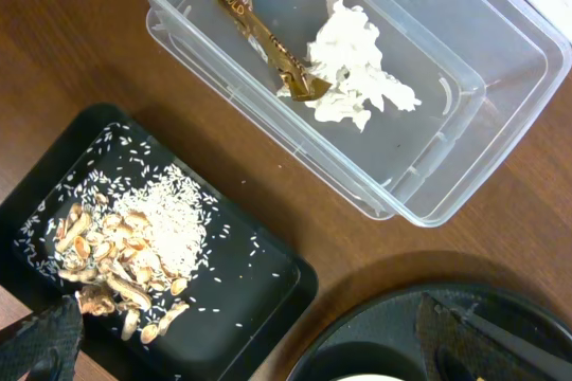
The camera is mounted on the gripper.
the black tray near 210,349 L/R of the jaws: Left.
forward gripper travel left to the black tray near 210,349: 0.169m.
